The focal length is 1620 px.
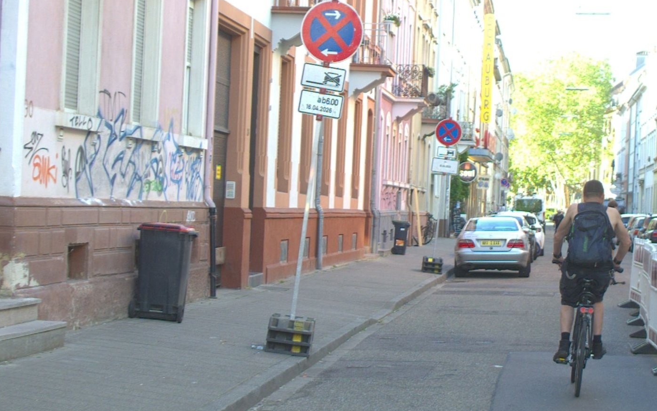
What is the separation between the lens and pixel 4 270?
538 inches

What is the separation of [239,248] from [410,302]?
271 centimetres

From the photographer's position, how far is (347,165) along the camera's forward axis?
113 ft

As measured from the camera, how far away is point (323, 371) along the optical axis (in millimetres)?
14851

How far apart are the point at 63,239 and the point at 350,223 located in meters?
20.3

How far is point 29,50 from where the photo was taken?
45.1 feet

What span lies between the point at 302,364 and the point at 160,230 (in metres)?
3.68

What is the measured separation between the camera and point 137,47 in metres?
17.2

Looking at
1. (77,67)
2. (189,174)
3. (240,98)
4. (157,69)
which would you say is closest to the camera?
(77,67)

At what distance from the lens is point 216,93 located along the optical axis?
69.4 ft

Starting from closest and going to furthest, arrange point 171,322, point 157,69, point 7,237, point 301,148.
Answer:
point 7,237 < point 171,322 < point 157,69 < point 301,148

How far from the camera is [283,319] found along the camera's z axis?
61.0 ft

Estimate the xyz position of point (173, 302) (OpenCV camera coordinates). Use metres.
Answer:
(-1.67, 1.03, 17.30)

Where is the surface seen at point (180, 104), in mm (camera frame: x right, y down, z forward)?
(-1760, -1194, 19222)

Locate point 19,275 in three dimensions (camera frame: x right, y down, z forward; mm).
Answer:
(-2631, 593, 13687)

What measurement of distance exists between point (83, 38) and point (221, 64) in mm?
5670

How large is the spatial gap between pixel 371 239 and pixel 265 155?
13302mm

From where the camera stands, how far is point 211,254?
827 inches

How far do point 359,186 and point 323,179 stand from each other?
5.50 meters

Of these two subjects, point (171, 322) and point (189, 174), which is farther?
point (189, 174)

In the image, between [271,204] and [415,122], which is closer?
[271,204]

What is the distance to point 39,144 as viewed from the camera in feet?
46.3

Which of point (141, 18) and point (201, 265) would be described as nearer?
point (141, 18)
